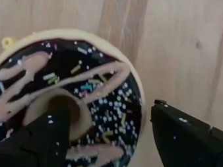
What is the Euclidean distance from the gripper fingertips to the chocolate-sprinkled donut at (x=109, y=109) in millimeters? 14 millimeters.
